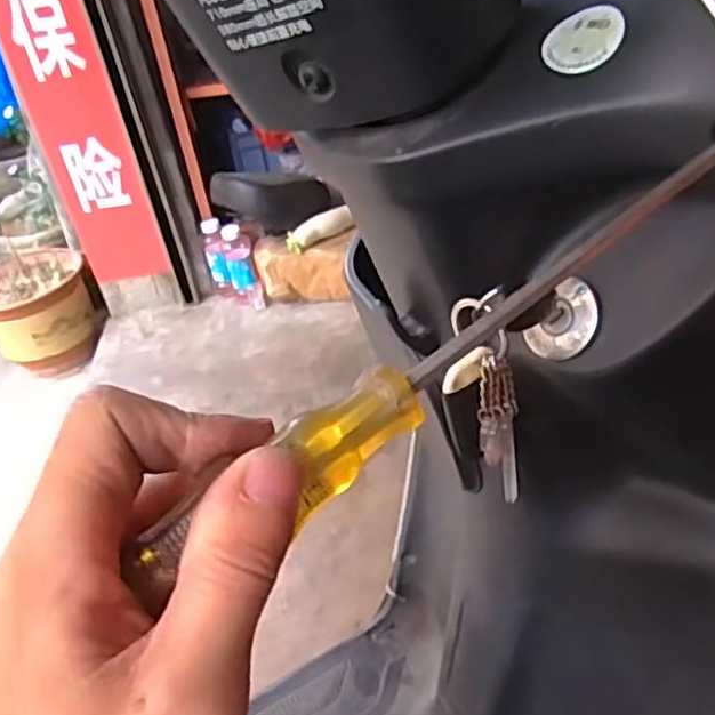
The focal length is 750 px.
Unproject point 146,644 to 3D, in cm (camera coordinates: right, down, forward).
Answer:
(-4.6, 6.4, 16.7)

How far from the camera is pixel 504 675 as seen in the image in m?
0.560

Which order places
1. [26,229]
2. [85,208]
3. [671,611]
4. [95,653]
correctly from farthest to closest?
[26,229], [85,208], [671,611], [95,653]

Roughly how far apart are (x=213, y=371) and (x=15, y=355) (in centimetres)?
57.1

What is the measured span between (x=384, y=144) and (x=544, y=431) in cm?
20.1

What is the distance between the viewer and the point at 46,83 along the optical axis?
171.3 cm

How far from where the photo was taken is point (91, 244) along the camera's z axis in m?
1.959

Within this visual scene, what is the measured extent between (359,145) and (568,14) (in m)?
0.091

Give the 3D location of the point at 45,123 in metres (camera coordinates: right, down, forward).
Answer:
(-0.707, -0.530, 1.775)

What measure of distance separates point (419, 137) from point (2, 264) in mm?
2027

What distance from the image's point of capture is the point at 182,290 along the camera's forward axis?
2.005m

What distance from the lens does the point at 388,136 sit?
289 mm

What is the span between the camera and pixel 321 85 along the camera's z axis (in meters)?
0.276

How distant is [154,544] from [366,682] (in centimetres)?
58.1

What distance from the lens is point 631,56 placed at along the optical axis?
0.253 metres

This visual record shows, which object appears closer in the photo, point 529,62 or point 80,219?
point 529,62

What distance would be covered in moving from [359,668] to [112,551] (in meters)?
0.602

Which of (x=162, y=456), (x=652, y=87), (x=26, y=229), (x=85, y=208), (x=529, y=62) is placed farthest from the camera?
(x=26, y=229)

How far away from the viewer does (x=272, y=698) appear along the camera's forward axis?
0.710 metres

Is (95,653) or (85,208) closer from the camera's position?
(95,653)

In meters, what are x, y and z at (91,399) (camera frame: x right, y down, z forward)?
(-0.067, 0.011, 0.194)

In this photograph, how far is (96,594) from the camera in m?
0.173
